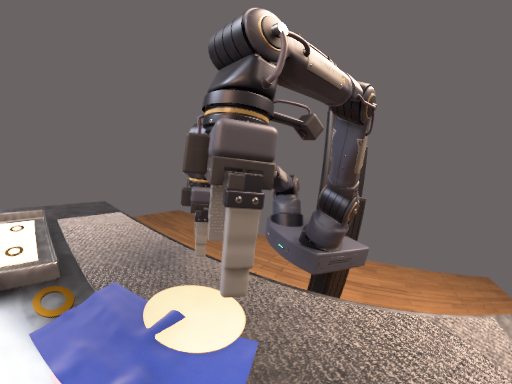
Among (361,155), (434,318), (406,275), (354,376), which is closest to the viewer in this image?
(354,376)

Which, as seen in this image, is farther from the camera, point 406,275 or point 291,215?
point 406,275

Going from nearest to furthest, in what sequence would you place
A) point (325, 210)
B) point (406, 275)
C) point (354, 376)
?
point (354, 376) < point (325, 210) < point (406, 275)

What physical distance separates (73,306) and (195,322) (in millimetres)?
223

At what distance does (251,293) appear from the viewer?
36.4 centimetres

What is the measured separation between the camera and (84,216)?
579 mm

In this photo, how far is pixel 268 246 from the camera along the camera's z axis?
2704 millimetres

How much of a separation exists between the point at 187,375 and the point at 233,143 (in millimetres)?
259

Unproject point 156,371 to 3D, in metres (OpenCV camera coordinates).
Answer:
(-0.120, 0.216, 0.150)

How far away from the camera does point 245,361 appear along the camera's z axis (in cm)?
19.3

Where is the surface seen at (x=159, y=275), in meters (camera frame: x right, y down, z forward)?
(-0.206, 0.178, 0.367)

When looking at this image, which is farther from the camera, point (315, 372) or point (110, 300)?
point (110, 300)

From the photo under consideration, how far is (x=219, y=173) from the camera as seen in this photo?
0.13m

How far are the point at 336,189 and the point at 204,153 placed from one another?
0.47 m

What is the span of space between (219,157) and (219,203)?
0.406 feet

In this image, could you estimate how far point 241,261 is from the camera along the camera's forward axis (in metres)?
0.13

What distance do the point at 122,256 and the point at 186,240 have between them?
223.6 centimetres

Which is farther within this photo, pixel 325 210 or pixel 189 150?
pixel 325 210

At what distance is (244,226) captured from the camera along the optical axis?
0.13 meters

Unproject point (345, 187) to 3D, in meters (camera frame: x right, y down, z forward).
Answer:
(0.246, -0.012, 0.513)

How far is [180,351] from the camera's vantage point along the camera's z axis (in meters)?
0.19

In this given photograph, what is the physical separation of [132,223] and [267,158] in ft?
2.27

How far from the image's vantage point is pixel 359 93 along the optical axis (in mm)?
311
